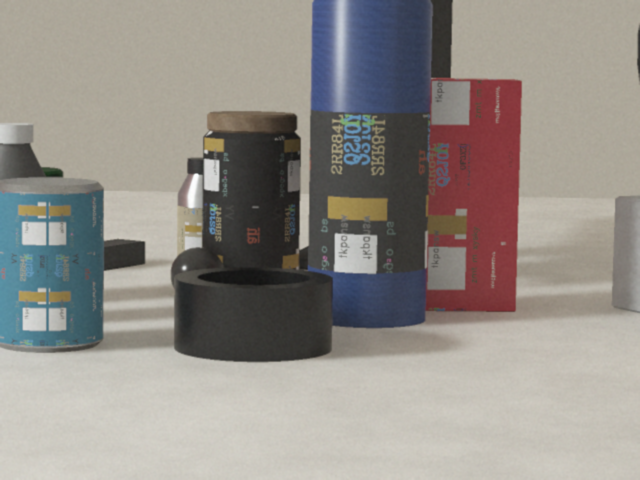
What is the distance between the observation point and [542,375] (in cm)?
117.2

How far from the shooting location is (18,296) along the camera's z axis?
1.219 m

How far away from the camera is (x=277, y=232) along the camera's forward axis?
1.515 m

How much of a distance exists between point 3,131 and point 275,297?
0.837 ft

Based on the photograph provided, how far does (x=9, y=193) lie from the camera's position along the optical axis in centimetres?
121.5

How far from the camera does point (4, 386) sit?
1.110 m

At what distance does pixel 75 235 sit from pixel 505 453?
38.4 cm

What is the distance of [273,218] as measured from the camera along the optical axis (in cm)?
151.1

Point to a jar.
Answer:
(252,188)

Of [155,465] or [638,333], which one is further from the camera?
[638,333]

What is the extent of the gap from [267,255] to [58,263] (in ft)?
1.061

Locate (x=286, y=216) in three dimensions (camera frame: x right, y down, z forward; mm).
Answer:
(-27, -19, 1519)

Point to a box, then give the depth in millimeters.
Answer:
(473,194), 1422 millimeters

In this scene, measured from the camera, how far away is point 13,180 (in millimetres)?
1248

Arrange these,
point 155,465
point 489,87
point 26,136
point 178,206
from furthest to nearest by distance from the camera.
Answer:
point 178,206, point 489,87, point 26,136, point 155,465

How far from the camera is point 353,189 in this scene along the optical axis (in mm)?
1336

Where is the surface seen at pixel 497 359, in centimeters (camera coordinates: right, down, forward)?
(11.7, 7.9, 122.7)

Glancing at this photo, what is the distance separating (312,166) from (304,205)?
903 millimetres

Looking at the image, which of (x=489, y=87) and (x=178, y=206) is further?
(x=178, y=206)
